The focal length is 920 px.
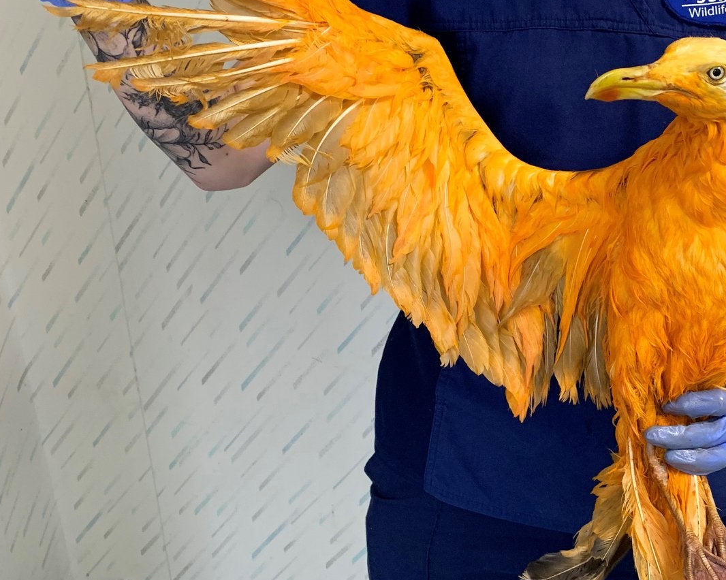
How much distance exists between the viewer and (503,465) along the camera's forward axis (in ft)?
3.10

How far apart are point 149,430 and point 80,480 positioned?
0.19 meters

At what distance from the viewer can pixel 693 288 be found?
2.29 ft

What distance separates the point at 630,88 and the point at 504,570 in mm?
575

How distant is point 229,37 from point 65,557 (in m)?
1.30

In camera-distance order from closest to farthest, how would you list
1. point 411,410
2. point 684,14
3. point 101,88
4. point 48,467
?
point 684,14
point 411,410
point 101,88
point 48,467

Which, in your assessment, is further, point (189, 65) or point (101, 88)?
point (101, 88)

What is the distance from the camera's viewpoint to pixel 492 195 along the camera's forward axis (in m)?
0.76

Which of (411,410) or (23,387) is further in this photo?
(23,387)

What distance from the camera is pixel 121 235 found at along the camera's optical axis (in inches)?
56.1

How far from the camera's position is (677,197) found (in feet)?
2.25

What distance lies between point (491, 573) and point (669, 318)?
0.42 m

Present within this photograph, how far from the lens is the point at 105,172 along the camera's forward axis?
1.39 metres

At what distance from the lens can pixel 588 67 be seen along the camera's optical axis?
2.81 ft

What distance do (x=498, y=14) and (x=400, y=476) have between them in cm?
51

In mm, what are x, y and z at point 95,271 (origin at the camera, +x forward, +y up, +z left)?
(1470, 28, 416)

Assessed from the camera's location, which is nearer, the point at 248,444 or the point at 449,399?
the point at 449,399

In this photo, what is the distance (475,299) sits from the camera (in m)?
0.79

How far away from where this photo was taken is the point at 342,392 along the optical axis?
1.37 metres

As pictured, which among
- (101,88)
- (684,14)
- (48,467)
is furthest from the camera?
(48,467)

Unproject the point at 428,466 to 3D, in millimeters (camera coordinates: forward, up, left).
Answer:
(977, -190, -70)

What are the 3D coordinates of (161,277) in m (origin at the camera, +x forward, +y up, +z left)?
(1.43, 0.02, 0.31)

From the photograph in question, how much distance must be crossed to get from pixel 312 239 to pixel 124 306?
1.23ft
